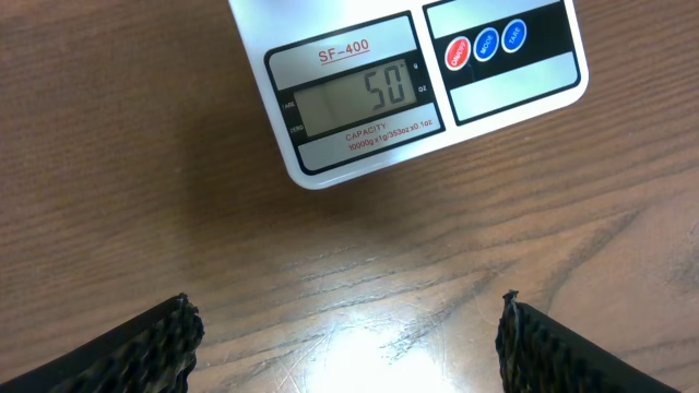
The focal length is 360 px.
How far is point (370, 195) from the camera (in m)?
0.170
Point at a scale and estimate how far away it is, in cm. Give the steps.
Location: (391, 78)
Opposite edges: (261, 94), (581, 94)
Span in pixels = 581 − 261 = 320 px
Physical span ≈ 15.0 cm
Depth = focal length × physical span ÷ span in pixels = 360 × 15.0 ÷ 320 = 16.9 cm
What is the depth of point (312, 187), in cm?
15.5
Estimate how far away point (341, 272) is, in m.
0.167
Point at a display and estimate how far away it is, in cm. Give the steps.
Location: (372, 92)
Opposite edges: (300, 115), (410, 79)
Span in pixels = √((410 − 300)² + (115 − 79)²) = 116 px
Physical span ≈ 5.1 cm
Depth = focal length × physical span ÷ span in pixels = 360 × 5.1 ÷ 116 = 15.8 cm
